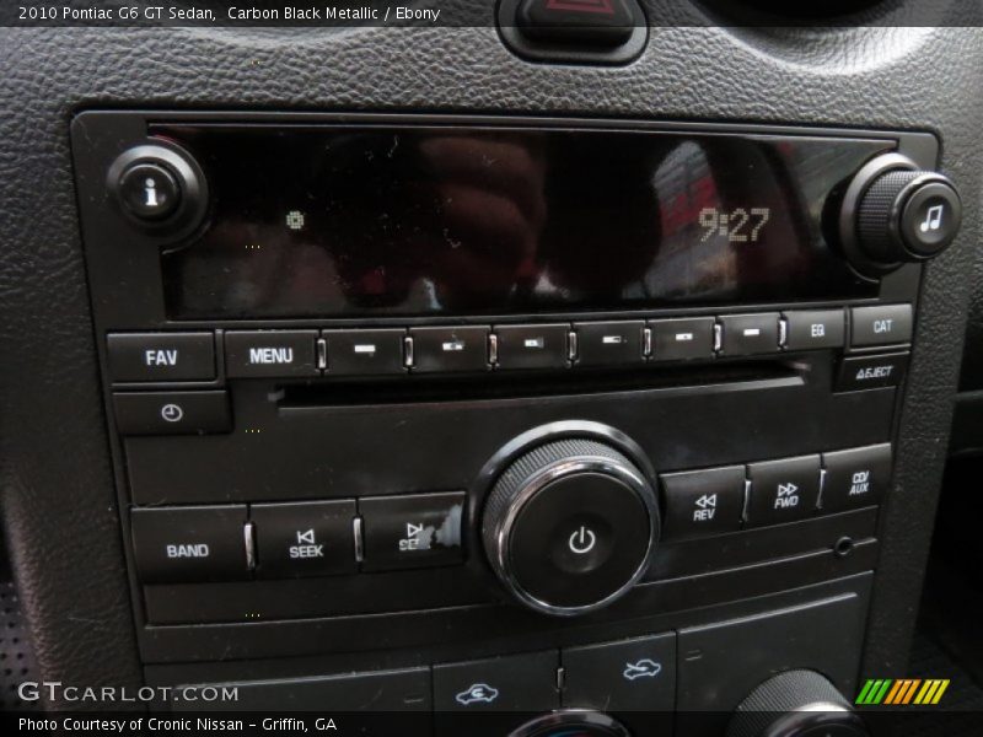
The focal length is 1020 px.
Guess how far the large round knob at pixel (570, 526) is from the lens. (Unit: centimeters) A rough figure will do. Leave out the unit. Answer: 23
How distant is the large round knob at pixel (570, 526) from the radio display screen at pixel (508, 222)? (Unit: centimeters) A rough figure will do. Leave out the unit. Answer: 7
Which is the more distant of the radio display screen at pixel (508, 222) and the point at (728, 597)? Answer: point at (728, 597)
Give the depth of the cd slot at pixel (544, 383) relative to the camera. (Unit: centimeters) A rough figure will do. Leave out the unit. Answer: 25
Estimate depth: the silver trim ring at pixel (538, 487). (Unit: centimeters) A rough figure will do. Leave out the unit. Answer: 23
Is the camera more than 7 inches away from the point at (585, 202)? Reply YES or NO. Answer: YES
